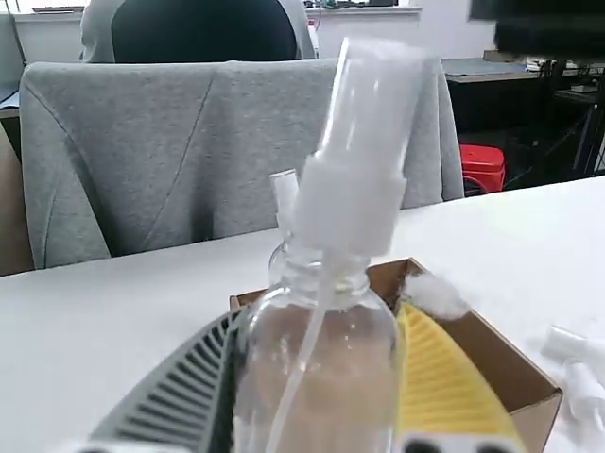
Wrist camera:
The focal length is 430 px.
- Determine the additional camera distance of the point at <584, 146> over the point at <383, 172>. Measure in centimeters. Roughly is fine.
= 146
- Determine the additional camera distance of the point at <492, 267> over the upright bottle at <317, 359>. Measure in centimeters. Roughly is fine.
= 34
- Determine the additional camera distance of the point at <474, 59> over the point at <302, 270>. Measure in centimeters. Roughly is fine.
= 200
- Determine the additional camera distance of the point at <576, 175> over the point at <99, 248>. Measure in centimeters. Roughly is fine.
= 112
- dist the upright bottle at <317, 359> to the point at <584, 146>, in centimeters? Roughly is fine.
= 180
